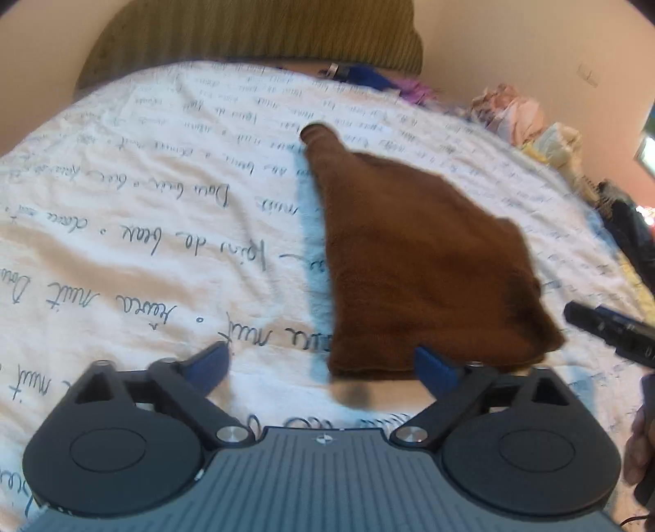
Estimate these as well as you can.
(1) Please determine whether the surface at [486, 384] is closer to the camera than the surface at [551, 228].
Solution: Yes
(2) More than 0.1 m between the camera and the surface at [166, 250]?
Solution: Yes
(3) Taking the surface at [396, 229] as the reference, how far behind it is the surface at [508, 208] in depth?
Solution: Approx. 0.210 m
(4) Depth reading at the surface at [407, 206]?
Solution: Approx. 0.260 m
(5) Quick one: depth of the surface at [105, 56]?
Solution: Approx. 0.524 m
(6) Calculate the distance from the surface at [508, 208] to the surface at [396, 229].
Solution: Approx. 0.338 m
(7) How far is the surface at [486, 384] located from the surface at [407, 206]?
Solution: Approx. 0.206 m
